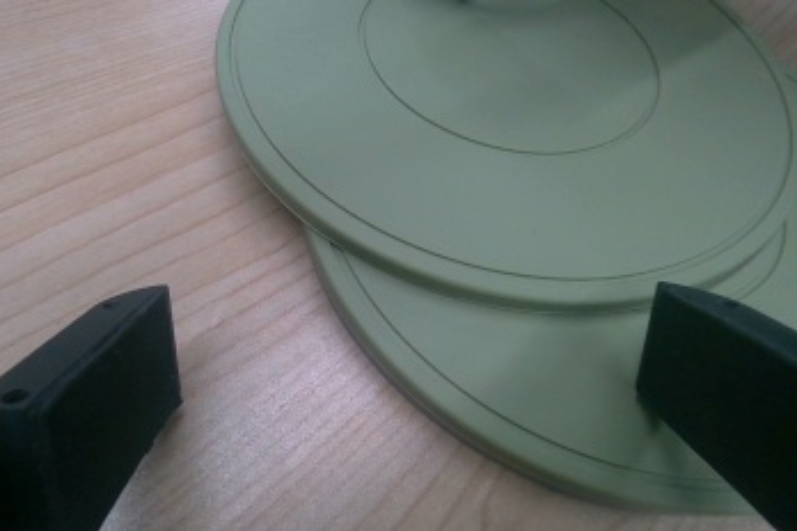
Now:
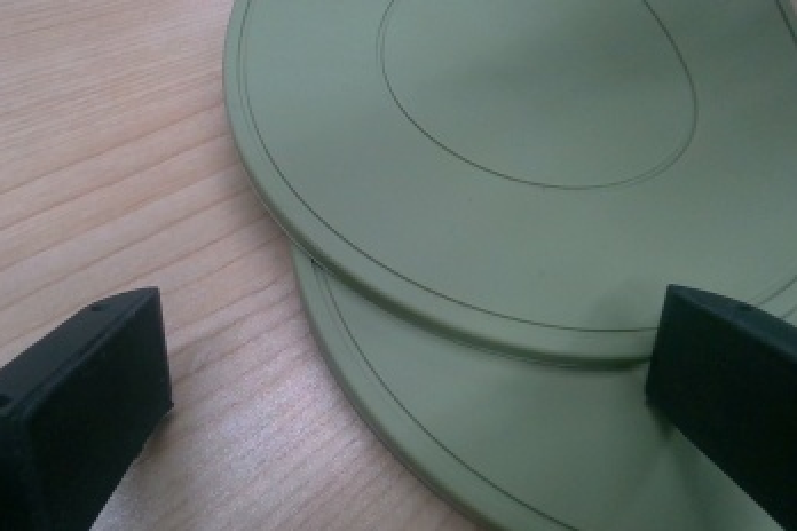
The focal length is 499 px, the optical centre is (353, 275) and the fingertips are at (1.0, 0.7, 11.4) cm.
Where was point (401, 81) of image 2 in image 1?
[385, 63]
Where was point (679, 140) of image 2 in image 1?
[646, 104]
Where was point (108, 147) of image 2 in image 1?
[120, 126]
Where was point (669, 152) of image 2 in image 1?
[639, 114]
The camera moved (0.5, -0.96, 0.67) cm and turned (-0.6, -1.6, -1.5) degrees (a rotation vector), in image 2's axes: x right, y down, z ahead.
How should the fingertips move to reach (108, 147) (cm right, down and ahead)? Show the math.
Match in image 1: (120, 126)
Lens distortion: small
Corrected for the turn = (120, 126) rotated by (0.6, 1.6, 1.5) degrees = (140, 116)
Parallax in x = 140 - 108 = 32 px
Pixels from centre = 140 - 353 = -213 px
Depth = (focal length · move right - pixels from centre · move ahead) / parallax = (499 · 0.5 - (-213) · 0.67) / 32 = (249.5 - (-142.71)) / 32 = 392.21 / 32 = 12.3 cm
Right of the camera = (x - centre x) · depth / focal length = (108 - 353) · 12.3 / 499 = -6.0 cm
Down from the camera = (y - centre y) · depth / focal length = (147 - 275) · 12.3 / 499 = -3.2 cm
From the fingertips = (right, down, depth) - fingertips = (-6.0, -3.2, 12.3) - (1.0, 0.7, 11.4) = (-7.0, -3.9, 0.9) cm
Between the fingers? no
